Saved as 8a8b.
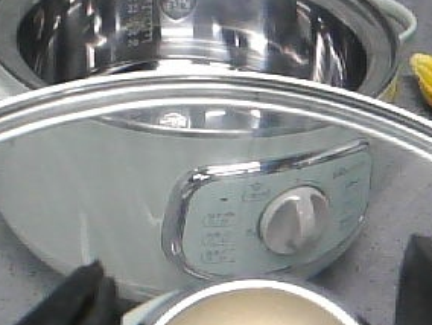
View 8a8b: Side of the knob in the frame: right.
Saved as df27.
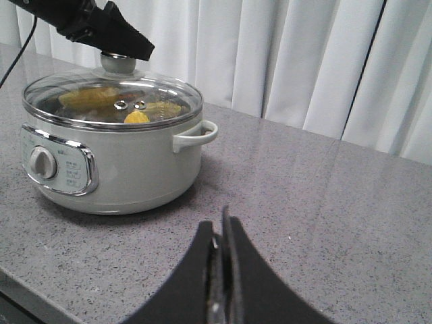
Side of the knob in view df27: left.
